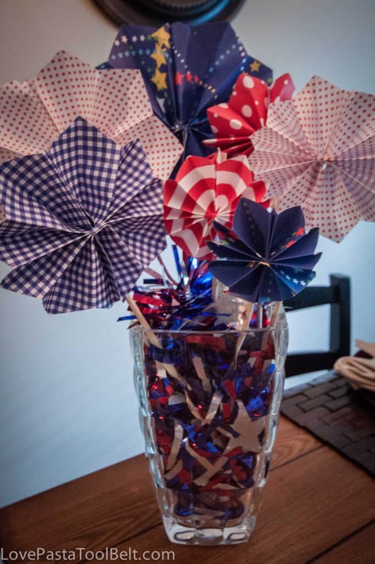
At what distance from the camera does the wooden skewer stick at (154, 339) appear? Tell me briefly. The camera is separated from the wooden skewer stick at (154, 339) by 23.1 inches.
What's the real length of the clear glass vase at (210, 424), longest dimension? Tell me briefly. The longest side of the clear glass vase at (210, 424) is approximately 8.7 inches.
The clear glass vase at (210, 424) less wide than 3 inches? no
